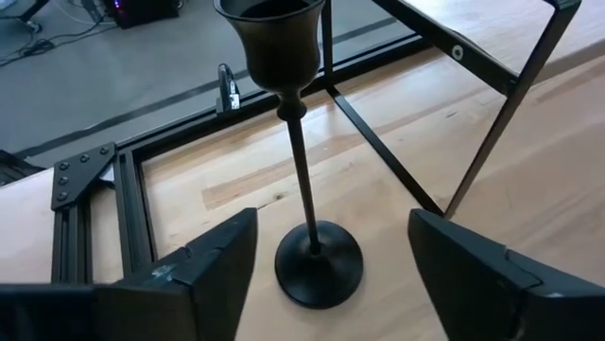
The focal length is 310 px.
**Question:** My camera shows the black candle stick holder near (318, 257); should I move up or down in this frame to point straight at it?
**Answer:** down

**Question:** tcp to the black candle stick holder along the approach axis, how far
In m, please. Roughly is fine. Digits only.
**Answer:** 0.11

